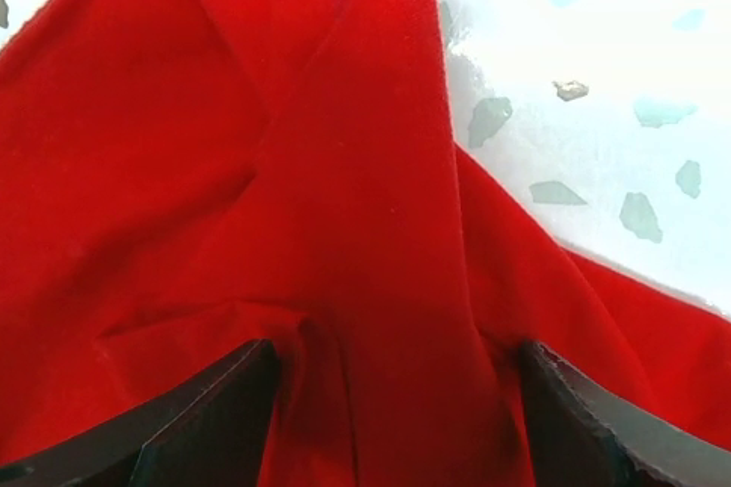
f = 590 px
[INFO] the red cloth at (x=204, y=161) fingertip range: 2.7 in
